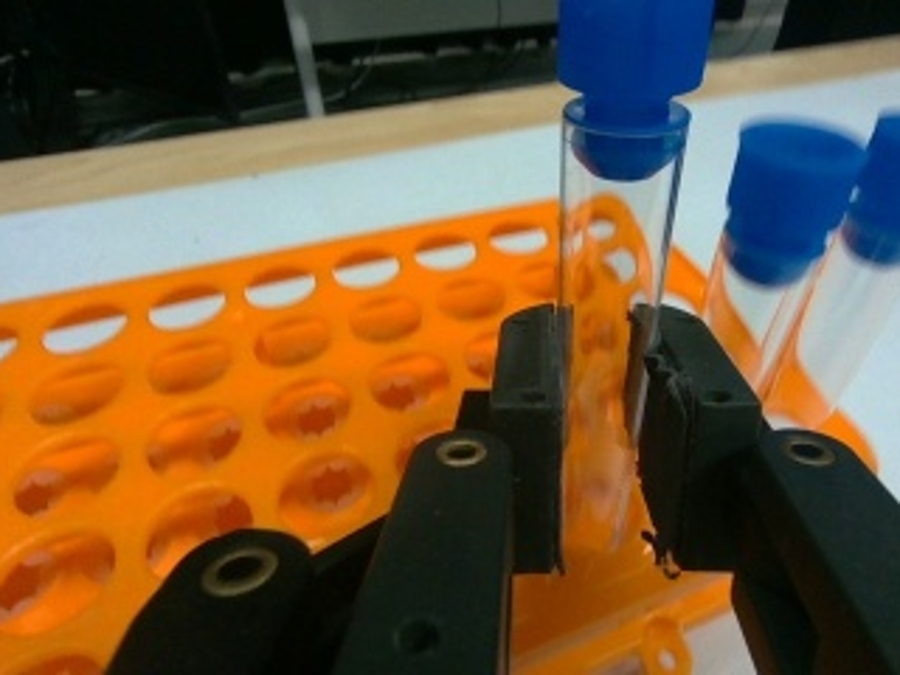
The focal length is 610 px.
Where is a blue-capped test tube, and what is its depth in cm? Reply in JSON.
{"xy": [634, 43], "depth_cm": 5.6}
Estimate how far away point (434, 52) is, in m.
2.046
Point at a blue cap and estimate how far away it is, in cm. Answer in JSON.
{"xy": [800, 161], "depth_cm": 7.5}
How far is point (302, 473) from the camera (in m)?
0.120
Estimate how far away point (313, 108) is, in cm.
151.0
